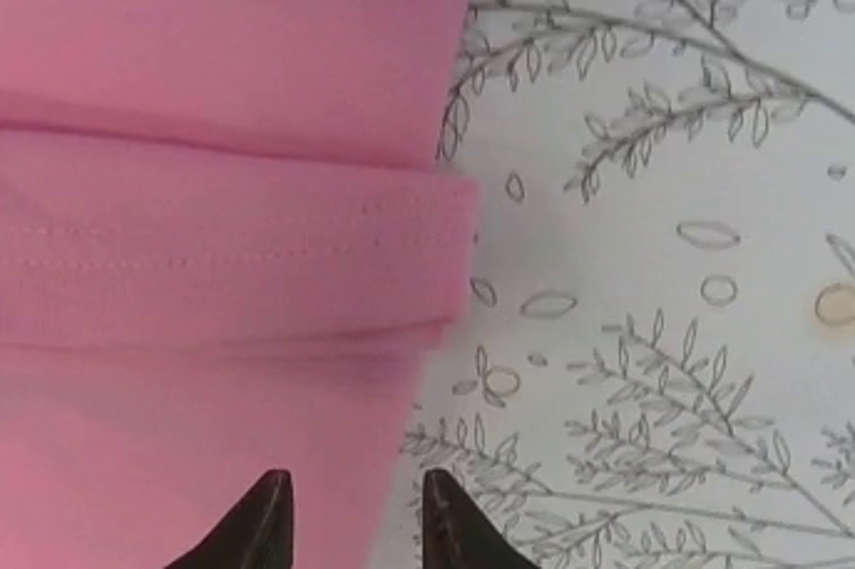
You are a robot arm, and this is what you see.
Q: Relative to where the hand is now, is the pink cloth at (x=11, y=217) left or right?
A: Left.
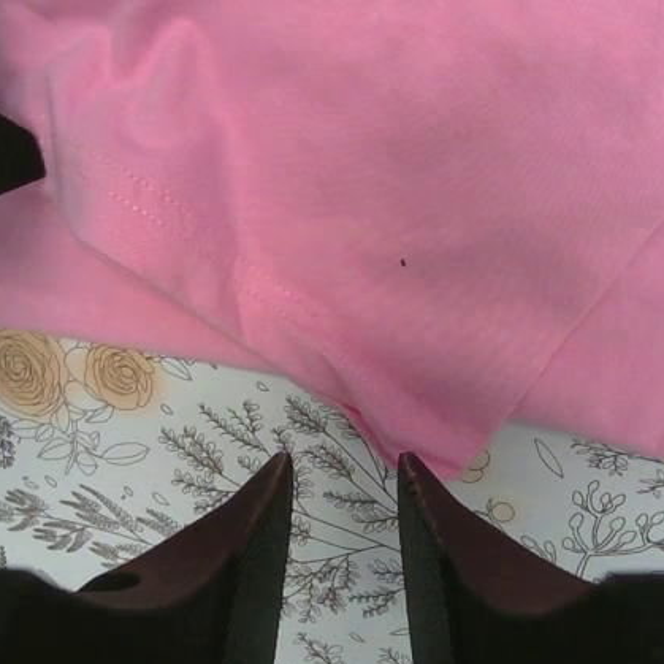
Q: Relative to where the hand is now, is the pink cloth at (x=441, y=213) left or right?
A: Right.
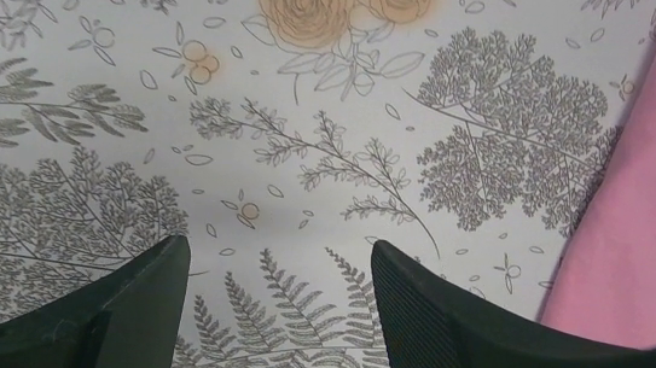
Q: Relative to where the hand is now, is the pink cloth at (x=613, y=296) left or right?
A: Right.
